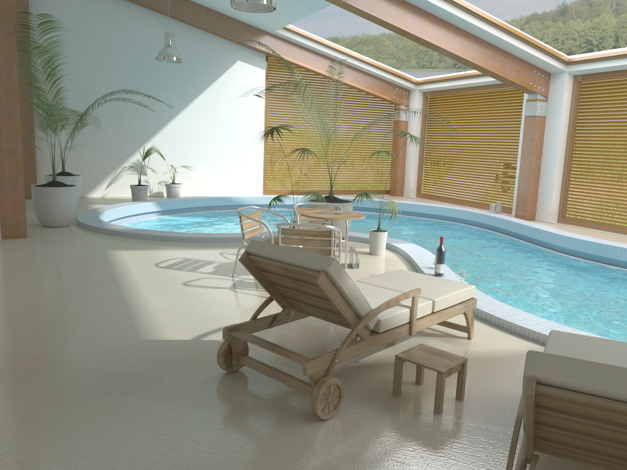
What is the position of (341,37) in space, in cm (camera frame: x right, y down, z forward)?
(107, -761, 2086)

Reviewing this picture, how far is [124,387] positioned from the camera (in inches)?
127

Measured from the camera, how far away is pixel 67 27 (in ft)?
39.4

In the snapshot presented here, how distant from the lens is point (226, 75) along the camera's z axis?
1365 cm

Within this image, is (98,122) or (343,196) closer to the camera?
(98,122)

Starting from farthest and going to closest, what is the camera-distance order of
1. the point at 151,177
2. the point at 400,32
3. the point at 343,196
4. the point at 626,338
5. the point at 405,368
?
1. the point at 343,196
2. the point at 151,177
3. the point at 400,32
4. the point at 626,338
5. the point at 405,368

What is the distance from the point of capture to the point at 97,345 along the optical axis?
12.6 ft

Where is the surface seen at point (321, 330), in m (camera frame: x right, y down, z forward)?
(0.06, 0.76, 4.31)

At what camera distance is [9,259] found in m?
6.31

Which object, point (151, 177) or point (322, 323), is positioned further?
point (151, 177)

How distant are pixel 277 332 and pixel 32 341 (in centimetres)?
175

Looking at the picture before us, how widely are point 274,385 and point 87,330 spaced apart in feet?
5.53

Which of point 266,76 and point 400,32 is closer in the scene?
point 400,32

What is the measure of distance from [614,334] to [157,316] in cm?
430

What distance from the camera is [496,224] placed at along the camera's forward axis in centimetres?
1144

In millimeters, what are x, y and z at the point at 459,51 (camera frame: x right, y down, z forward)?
(2723, -3431, 10124)

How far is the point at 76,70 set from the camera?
1222cm

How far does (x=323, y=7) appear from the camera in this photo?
35.5 feet

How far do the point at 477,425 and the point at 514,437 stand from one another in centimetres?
105

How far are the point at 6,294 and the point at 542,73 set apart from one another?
1038 centimetres

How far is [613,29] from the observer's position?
54.7ft

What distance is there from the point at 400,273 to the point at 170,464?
253cm

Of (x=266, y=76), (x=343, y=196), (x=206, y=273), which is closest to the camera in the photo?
(x=206, y=273)
